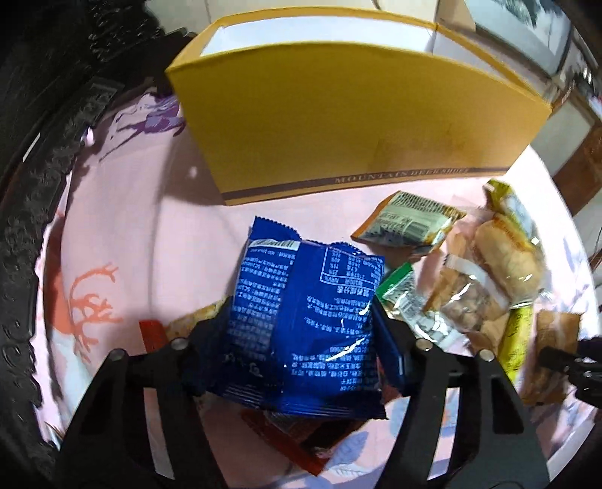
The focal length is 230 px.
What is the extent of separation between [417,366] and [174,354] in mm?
87

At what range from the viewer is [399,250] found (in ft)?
0.521

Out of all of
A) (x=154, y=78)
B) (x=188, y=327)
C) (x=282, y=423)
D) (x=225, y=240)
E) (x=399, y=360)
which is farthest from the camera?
(x=154, y=78)

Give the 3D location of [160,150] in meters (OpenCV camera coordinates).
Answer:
(-0.167, -0.106, 0.223)

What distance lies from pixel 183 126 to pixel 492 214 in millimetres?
337

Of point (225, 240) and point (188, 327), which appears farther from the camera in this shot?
point (225, 240)

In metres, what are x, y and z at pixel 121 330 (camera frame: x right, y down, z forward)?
(-0.138, 0.069, 0.128)

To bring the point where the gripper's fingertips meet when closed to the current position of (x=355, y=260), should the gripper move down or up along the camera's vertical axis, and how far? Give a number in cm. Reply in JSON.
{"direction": "up", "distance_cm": 2.4}

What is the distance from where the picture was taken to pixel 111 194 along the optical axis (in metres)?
0.196

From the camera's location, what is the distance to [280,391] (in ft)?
0.277

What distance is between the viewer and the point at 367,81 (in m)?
0.097

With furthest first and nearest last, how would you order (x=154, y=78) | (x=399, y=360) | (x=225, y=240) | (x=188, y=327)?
1. (x=154, y=78)
2. (x=225, y=240)
3. (x=188, y=327)
4. (x=399, y=360)

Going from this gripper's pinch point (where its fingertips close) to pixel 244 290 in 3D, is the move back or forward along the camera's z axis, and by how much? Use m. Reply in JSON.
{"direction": "back", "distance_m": 0.021}

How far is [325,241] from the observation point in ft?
0.544

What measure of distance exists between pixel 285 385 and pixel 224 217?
0.435ft

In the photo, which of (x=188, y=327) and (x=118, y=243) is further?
(x=118, y=243)

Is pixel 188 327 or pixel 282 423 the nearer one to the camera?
pixel 282 423

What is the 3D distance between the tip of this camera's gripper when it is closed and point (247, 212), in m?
0.085

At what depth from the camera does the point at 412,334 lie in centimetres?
8.3

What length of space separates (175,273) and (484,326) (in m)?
0.219

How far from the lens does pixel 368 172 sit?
169 millimetres

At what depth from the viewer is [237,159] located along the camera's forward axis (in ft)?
0.452

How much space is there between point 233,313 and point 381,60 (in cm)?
14.7

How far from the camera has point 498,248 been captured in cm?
11.5

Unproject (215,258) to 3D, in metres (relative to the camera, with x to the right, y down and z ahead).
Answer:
(-0.062, 0.013, 0.160)

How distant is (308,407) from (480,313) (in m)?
0.118

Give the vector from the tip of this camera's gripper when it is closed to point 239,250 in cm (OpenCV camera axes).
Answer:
(-4.4, -2.7, 3.3)
